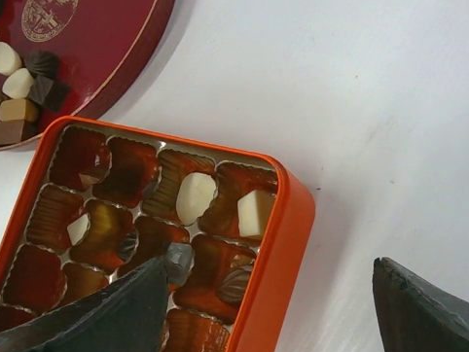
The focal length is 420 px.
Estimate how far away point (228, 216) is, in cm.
25.8
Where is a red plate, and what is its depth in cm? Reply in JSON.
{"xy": [95, 22], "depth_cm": 36.6}
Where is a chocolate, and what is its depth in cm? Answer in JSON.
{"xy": [50, 90], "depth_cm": 34.9}
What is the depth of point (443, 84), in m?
0.254
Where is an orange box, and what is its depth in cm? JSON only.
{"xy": [245, 170], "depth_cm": 24.0}
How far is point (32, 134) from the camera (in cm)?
35.7
